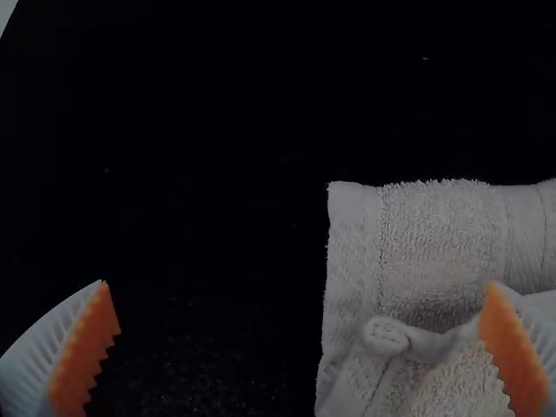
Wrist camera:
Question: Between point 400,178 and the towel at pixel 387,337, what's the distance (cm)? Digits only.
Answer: 8.0

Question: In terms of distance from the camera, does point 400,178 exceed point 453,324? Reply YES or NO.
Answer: YES.

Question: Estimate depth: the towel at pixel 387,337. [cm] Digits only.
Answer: 15.3

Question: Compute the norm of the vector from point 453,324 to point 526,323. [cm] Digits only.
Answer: 7.0

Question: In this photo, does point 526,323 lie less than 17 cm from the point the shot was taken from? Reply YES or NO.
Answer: YES.

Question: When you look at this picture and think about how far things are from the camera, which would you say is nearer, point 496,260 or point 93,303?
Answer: point 93,303

